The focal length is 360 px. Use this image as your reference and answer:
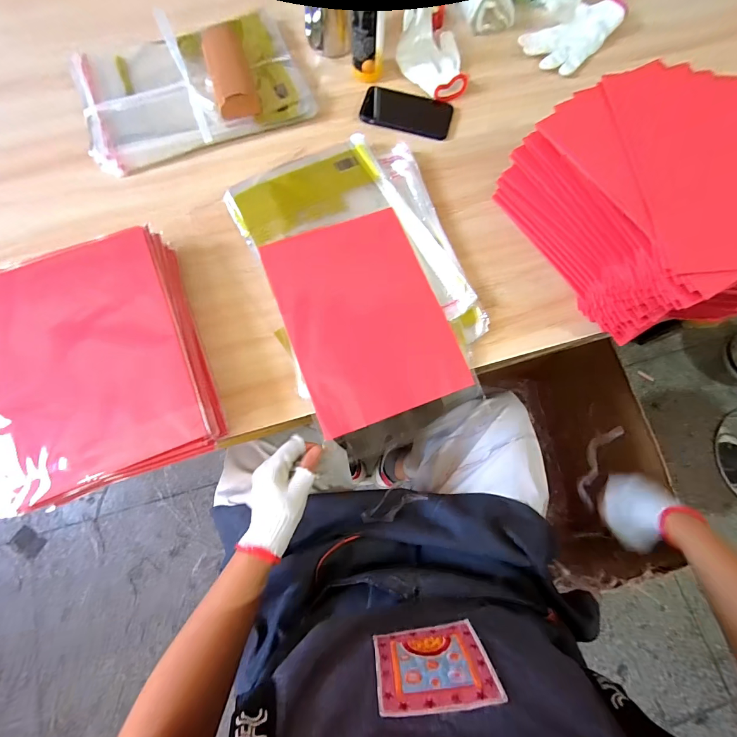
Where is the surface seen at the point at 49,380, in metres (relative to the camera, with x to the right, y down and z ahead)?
(-0.363, 0.015, 0.420)

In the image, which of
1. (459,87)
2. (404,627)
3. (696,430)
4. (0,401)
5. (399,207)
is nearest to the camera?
(404,627)

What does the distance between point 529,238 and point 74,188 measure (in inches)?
26.68

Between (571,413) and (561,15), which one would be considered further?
(571,413)

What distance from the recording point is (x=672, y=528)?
43.7 cm

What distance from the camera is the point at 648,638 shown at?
3.583 ft

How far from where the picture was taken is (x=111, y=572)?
3.631ft

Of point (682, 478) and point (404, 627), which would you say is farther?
point (682, 478)

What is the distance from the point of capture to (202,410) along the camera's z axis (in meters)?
0.416

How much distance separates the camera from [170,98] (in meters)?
0.599

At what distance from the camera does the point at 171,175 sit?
574 millimetres

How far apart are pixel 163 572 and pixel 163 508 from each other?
190 millimetres

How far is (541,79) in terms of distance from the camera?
656mm

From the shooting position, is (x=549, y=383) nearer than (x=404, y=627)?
No

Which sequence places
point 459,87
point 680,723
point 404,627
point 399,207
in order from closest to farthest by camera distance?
point 404,627 → point 399,207 → point 459,87 → point 680,723

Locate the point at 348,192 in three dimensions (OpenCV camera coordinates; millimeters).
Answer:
(-30, -267, 567)

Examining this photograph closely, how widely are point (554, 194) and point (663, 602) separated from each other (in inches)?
53.09

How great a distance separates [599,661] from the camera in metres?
1.057

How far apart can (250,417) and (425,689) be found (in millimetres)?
341

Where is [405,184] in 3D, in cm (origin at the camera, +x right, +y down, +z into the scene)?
(5.6, -27.5, 55.9)

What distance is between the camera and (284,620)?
429 mm

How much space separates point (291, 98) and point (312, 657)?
2.438ft

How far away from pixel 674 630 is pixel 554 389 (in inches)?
33.10
